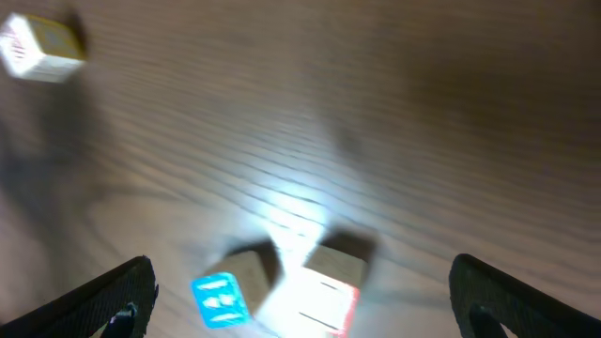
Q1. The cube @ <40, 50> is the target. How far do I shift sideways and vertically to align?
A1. Roughly 6.4 inches left and 2.3 inches up.

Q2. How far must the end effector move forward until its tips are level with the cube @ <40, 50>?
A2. Around 5.2 inches forward.

